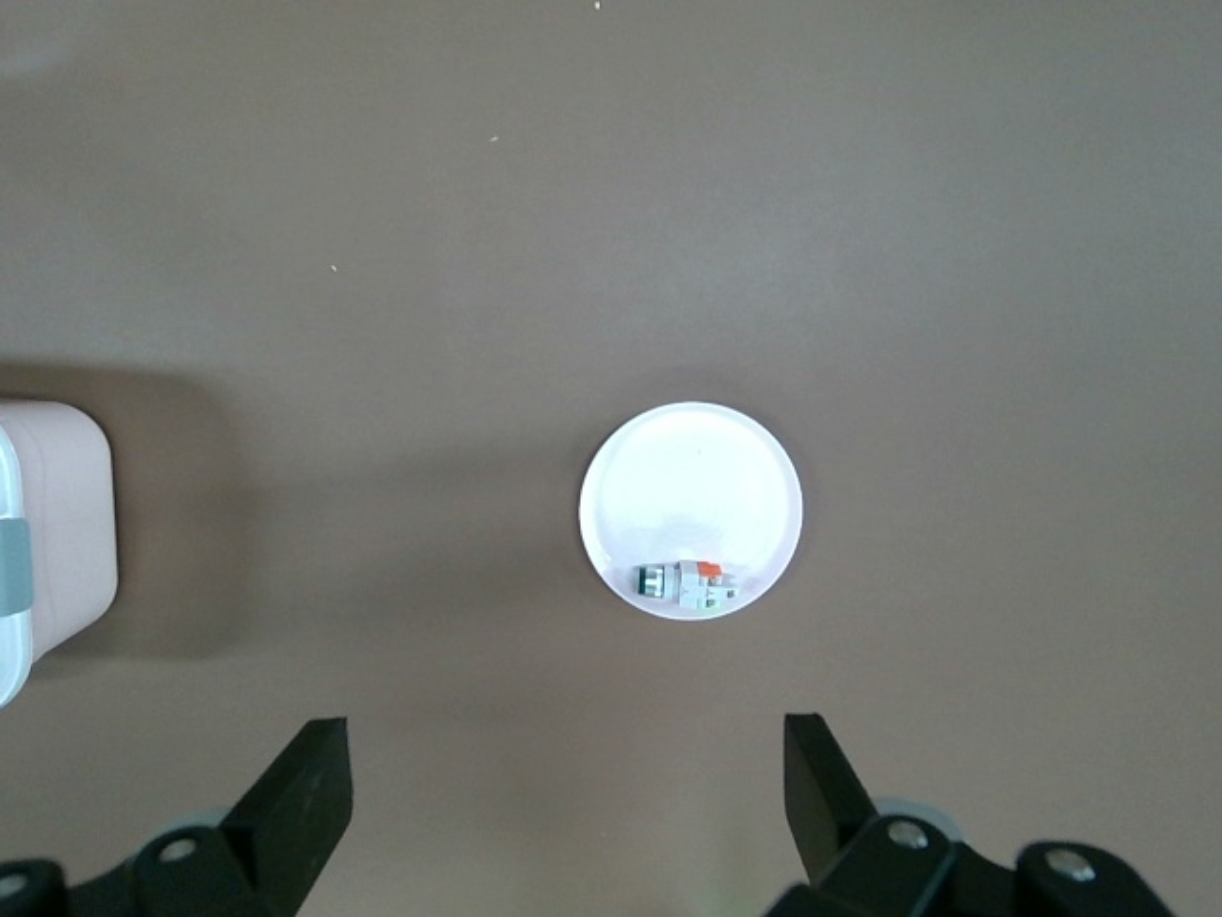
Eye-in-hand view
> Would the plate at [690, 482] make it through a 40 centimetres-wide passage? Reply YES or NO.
YES
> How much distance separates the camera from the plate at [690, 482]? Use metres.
around 0.625 metres
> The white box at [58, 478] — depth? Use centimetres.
around 54.5 centimetres
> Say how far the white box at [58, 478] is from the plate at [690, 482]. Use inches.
around 19.1 inches
